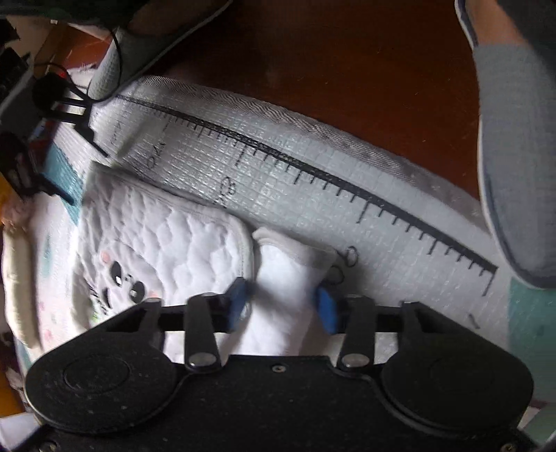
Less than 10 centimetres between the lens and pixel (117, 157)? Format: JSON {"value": false}
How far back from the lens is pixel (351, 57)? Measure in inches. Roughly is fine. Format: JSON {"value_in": 6}
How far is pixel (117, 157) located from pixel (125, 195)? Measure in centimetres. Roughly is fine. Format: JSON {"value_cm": 6}
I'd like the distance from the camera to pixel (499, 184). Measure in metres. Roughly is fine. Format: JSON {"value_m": 0.10}
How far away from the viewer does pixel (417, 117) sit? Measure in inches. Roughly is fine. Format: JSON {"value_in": 5}
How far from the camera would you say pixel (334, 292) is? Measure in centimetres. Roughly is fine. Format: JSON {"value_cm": 12}
